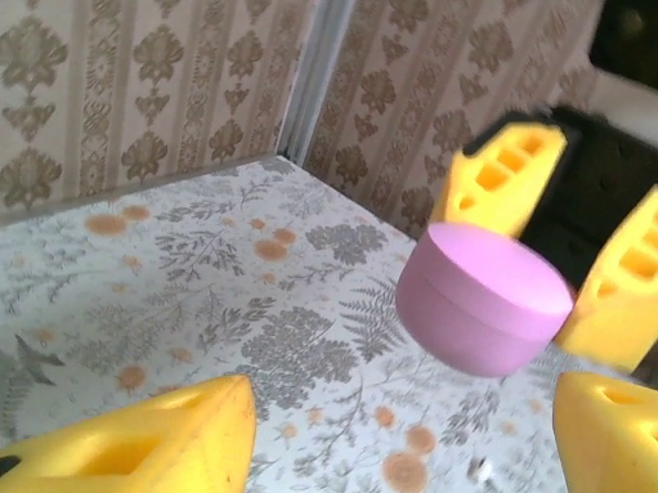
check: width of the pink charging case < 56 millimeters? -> yes
